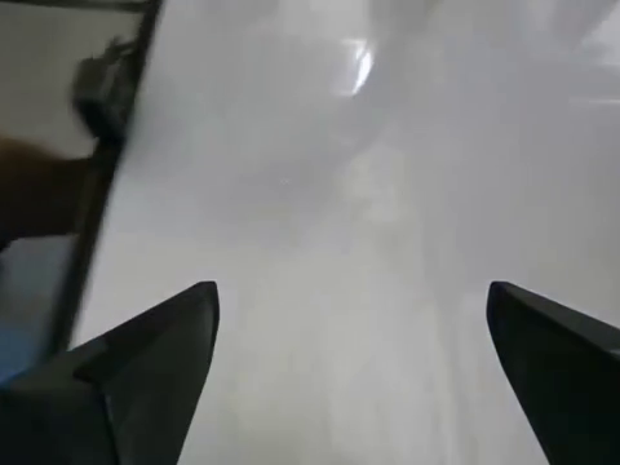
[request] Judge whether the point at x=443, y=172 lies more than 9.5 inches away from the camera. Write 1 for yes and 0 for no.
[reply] 1
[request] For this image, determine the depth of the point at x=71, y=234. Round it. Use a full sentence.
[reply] From the viewpoint of this photo, the point at x=71, y=234 is 12 inches away.
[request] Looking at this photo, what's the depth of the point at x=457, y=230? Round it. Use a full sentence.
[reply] In camera coordinates, the point at x=457, y=230 has a depth of 13 inches.
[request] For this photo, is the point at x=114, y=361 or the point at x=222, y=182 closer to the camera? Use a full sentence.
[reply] Comparing the point at x=114, y=361 with the point at x=222, y=182, the nearer to the camera is the point at x=114, y=361.
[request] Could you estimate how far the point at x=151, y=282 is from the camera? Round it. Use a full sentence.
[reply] The camera sees the point at x=151, y=282 at a depth of 11 inches.
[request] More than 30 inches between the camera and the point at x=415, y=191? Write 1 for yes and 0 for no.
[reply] 0
